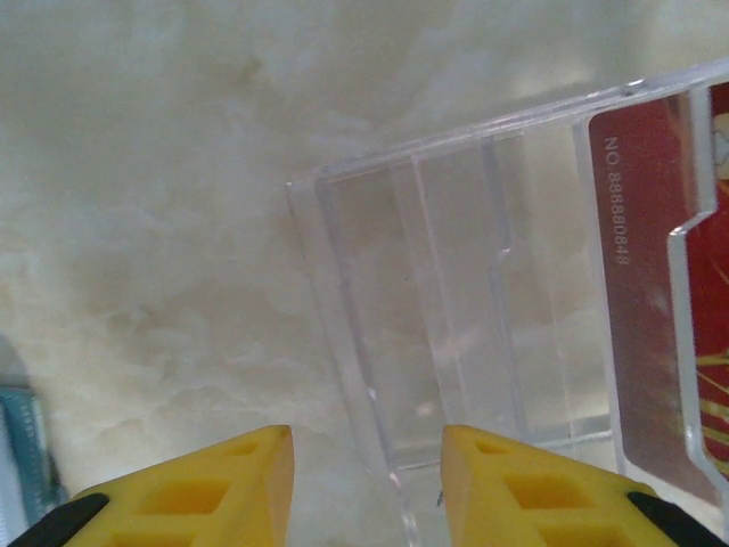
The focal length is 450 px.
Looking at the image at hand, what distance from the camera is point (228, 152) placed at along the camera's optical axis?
0.134 meters

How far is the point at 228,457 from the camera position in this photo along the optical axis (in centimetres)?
7.5

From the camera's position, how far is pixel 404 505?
160mm

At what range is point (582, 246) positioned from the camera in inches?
5.24

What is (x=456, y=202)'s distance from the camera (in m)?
0.133

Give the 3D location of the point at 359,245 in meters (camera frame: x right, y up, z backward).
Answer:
(-0.002, 0.010, -0.138)

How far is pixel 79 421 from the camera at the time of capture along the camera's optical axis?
0.162 metres

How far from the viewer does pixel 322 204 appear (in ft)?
0.446

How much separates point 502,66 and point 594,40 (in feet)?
0.081

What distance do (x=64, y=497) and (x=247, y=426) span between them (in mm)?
80

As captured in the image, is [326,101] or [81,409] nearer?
[326,101]

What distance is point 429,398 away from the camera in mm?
149

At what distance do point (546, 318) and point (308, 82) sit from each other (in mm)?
101

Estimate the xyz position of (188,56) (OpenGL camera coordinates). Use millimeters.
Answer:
(-51, 64, -129)

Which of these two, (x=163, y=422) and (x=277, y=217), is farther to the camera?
(x=163, y=422)

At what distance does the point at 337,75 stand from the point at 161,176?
6.2cm

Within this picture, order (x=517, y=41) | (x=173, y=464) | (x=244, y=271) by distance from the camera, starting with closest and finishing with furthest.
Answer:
(x=173, y=464)
(x=517, y=41)
(x=244, y=271)
